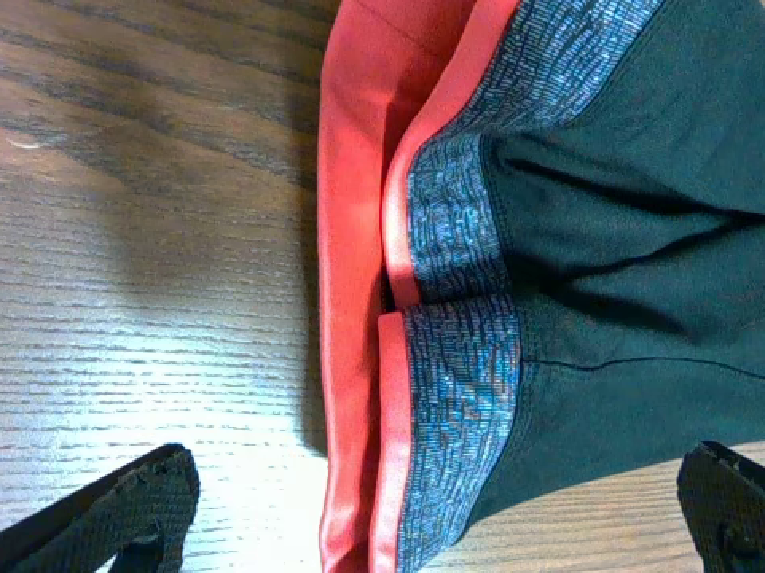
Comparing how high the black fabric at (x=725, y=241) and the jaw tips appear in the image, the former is higher.
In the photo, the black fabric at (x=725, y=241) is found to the right of the gripper.
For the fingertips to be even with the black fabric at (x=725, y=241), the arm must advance 14.6 centimetres.
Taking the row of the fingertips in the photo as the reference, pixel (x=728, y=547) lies below it.
